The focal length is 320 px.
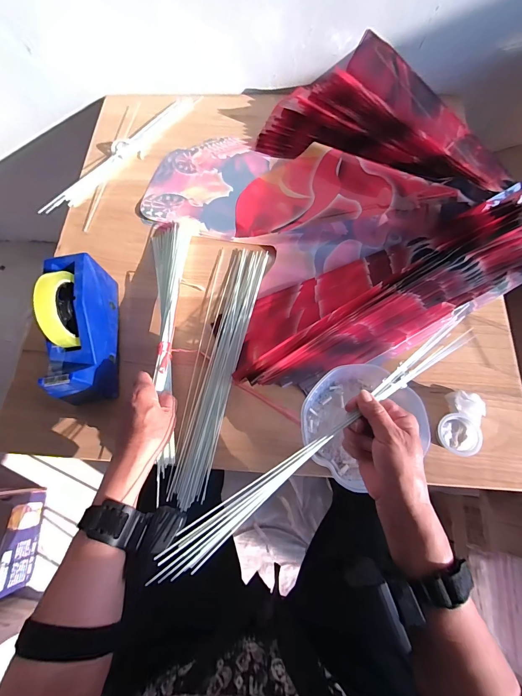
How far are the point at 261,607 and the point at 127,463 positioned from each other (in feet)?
0.97

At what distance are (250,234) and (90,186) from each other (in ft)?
1.09

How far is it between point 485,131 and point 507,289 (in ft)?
1.36

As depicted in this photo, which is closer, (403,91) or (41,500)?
(403,91)

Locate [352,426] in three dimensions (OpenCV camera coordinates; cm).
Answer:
(9.8, 8.4, 34.2)

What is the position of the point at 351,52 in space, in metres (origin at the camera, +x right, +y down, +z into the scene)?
(0.177, -0.574, 0.622)

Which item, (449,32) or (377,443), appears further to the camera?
(449,32)

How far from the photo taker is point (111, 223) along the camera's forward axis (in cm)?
59.9

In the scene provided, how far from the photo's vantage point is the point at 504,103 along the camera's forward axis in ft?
2.14

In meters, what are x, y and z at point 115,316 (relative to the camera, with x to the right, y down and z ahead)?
(-0.233, -0.051, 0.512)

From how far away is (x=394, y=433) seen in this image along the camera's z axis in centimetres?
31.5

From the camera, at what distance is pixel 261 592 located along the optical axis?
0.46 m

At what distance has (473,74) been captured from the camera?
2.076 ft

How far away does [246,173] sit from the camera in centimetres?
62.5

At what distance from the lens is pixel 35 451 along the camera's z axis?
1.554 feet

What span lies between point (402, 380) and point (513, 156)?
0.68 meters

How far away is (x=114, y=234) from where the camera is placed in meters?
0.59

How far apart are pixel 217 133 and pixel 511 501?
881 mm

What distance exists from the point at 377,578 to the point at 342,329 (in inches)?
11.74

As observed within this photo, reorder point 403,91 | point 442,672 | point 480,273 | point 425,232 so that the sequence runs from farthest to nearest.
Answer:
1. point 403,91
2. point 425,232
3. point 480,273
4. point 442,672

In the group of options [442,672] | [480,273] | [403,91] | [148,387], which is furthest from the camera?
[403,91]

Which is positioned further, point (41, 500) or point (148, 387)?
point (41, 500)

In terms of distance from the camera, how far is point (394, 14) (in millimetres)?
577
